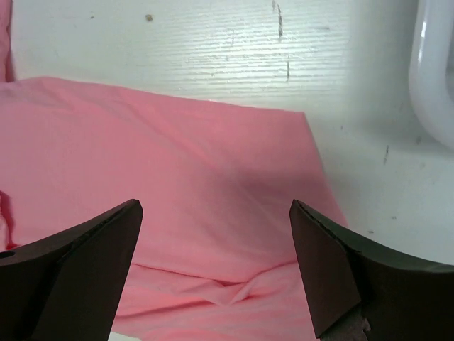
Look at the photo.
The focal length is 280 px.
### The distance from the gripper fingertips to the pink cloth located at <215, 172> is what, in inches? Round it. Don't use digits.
Four inches.

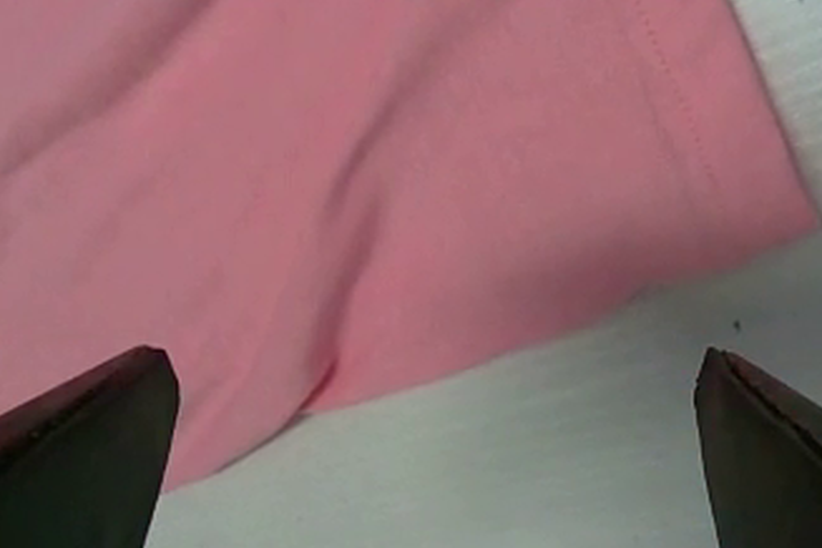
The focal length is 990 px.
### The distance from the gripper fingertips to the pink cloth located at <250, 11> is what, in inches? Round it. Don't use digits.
Five inches.

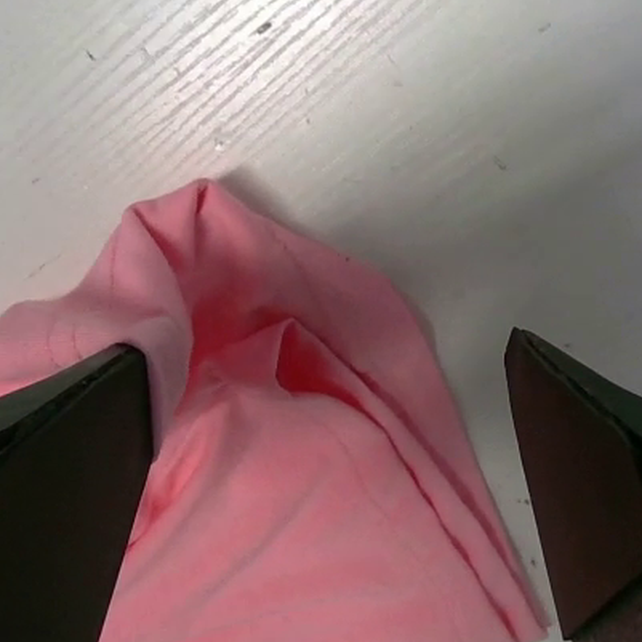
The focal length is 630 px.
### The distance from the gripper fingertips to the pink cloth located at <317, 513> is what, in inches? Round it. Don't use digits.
Four inches.

